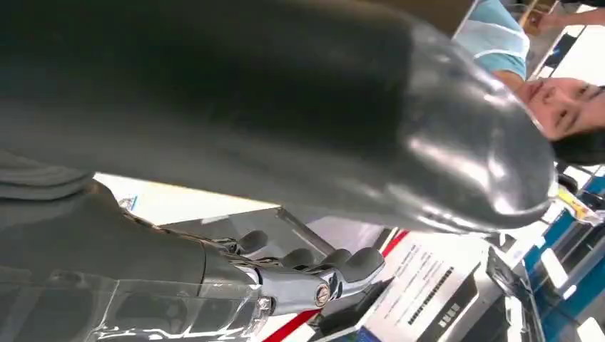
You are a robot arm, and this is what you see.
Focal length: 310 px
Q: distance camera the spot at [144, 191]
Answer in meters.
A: about 0.399 m
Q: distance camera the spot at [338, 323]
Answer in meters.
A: about 1.276 m
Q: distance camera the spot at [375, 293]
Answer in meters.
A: about 1.352 m
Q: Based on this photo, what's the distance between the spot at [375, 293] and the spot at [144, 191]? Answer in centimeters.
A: about 119.8 cm
